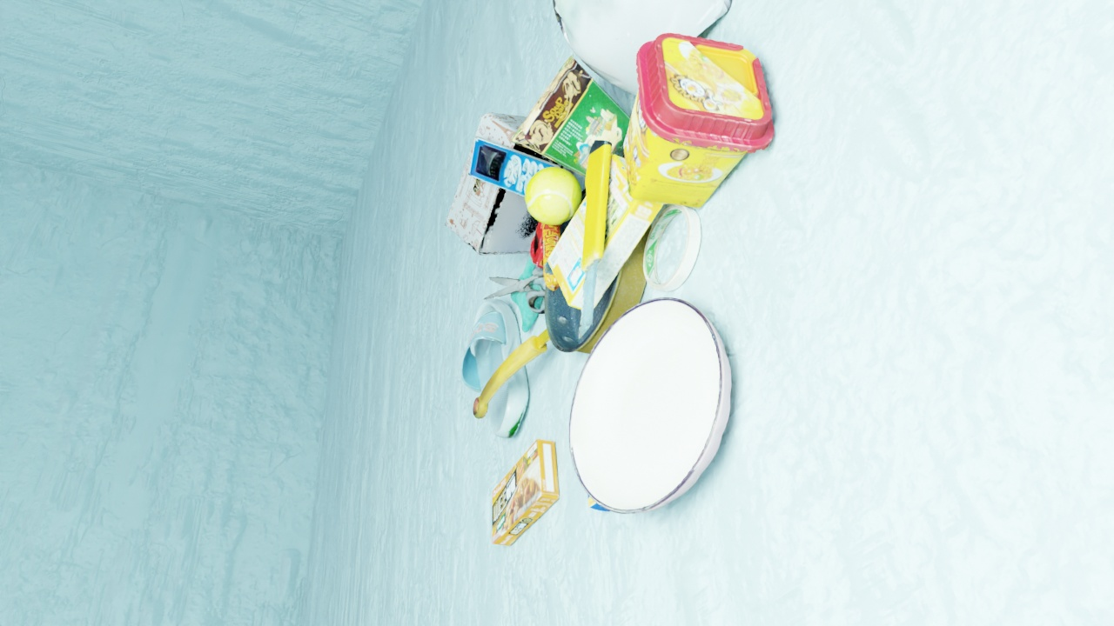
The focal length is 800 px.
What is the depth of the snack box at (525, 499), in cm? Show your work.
Edges: (552, 441), (493, 544)
Real size ≈ 14.5 cm
Size in the image = √((552 - 493)² + (544 - 441)²) = 119 px
Distance from the camera = focal length · real size / size in the image = 800 · 14.5 / 119 = 97.5 cm
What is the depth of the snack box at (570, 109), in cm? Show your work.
Edges: (576, 61), (515, 146)
Real size ≈ 12.0 cm
Size in the image = √((576 - 515)² + (146 - 61)²) = 105 px
Distance from the camera = focal length · real size / size in the image = 800 · 12.0 / 105 = 91.4 cm
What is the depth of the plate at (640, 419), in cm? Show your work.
Edges: (651, 300), (650, 509)
Real size ≈ 18.4 cm
Size in the image = √((651 - 650)² + (509 - 300)²) = 209 px
Distance from the camera = focal length · real size / size in the image = 800 · 18.4 / 209 = 70.4 cm
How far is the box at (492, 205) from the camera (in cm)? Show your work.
Edges: (490, 112), (490, 254)
Real size ≈ 19.9 cm
Size in the image = 254 - 112 = 142 px
Distance from the camera = focal length · real size / size in the image = 800 · 19.9 / 142 = 112.1 cm
